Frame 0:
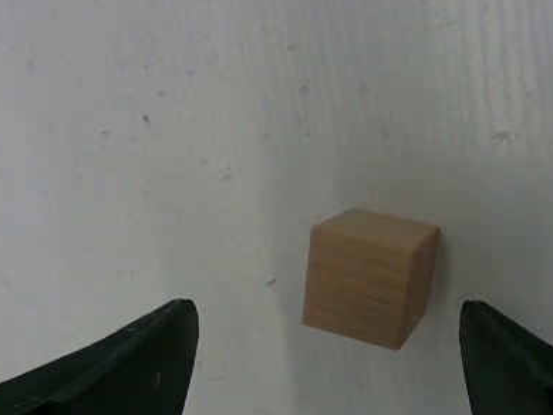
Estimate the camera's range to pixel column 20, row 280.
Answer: Around 26.1 cm
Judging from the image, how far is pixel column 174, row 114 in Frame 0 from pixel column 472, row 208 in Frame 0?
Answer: Around 11.0 cm
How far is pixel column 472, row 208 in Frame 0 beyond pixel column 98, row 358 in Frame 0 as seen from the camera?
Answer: Around 6.2 cm
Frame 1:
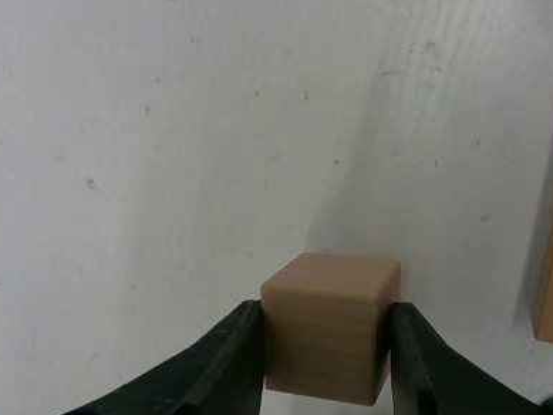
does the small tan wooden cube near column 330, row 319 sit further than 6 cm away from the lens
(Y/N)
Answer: Y
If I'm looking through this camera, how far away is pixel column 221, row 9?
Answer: Around 17.7 cm
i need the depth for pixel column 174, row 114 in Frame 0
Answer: Around 20.8 cm
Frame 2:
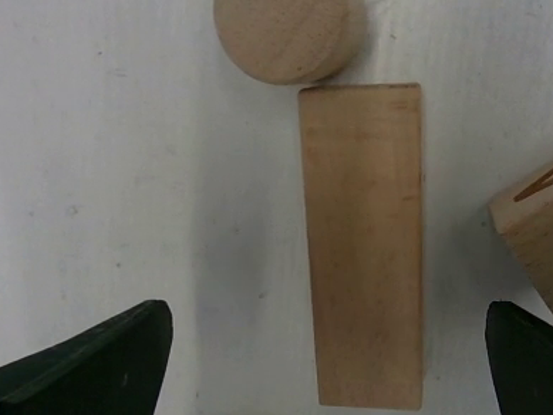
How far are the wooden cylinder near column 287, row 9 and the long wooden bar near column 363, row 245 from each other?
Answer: Around 6.2 cm
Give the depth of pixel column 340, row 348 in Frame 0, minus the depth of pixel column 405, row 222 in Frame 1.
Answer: 2.8 cm
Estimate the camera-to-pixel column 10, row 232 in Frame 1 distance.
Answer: Around 22.1 cm
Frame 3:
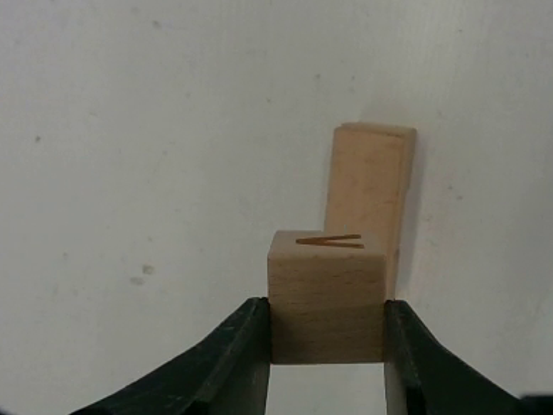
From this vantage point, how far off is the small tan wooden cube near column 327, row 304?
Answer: Around 14.1 cm
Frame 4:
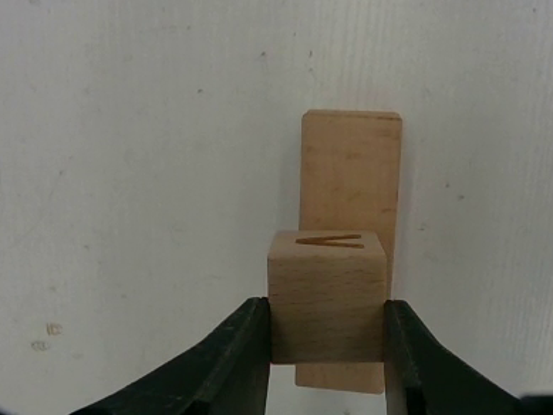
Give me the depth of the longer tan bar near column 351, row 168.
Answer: Around 16.4 cm
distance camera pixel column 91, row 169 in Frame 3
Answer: Around 32.7 cm
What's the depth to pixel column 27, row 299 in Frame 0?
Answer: Around 26.1 cm
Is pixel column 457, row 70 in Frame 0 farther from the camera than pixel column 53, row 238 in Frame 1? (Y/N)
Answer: N
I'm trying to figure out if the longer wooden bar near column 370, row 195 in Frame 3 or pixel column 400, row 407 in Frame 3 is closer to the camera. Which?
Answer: Pixel column 400, row 407 in Frame 3
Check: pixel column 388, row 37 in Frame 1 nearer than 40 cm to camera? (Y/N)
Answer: Y
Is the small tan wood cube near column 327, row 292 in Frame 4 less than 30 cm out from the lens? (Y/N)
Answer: Y
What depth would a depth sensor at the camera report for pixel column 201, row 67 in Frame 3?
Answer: Around 29.2 cm
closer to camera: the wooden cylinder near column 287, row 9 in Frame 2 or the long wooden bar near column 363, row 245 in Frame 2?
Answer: The wooden cylinder
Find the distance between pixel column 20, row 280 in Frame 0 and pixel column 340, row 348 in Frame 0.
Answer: Around 15.3 cm
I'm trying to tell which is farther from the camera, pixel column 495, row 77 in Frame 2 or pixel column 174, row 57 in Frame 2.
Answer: Pixel column 174, row 57 in Frame 2
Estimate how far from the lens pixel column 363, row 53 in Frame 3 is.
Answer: Around 26.0 cm
